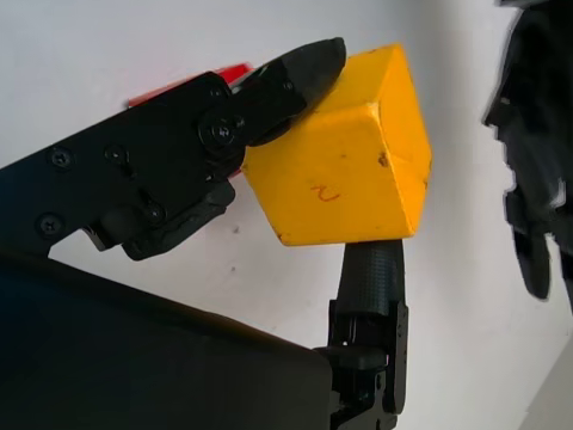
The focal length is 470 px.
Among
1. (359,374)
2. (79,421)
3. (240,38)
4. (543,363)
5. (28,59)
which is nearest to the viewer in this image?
(79,421)

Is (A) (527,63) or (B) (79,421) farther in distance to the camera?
(A) (527,63)

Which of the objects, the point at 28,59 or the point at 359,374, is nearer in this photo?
the point at 359,374

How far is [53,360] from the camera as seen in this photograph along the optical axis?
5.4 cm

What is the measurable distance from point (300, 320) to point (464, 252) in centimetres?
22.7

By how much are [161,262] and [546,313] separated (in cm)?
59.2

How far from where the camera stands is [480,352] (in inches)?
21.11

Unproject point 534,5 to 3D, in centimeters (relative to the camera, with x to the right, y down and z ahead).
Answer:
(14.9, -12.6, 28.6)

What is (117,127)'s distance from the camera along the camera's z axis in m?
0.080

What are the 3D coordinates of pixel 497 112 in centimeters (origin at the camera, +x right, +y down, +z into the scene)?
(13.6, -6.6, 30.4)

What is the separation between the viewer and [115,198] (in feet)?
0.259

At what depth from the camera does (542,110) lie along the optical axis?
279 millimetres

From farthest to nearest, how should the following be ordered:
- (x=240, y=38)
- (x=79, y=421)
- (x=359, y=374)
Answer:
(x=240, y=38) > (x=359, y=374) > (x=79, y=421)

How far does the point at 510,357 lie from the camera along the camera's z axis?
59.1 cm

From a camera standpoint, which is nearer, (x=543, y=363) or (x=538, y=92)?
(x=538, y=92)

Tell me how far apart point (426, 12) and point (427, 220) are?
175mm

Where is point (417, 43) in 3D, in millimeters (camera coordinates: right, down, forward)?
(105, -137, 383)

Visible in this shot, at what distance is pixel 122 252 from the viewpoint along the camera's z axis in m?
0.249

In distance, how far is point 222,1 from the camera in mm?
268

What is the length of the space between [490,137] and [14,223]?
0.485 metres

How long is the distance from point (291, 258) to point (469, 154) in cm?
23.4

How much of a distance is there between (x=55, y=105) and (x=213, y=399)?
0.636 feet

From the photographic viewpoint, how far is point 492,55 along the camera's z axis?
17.98 inches
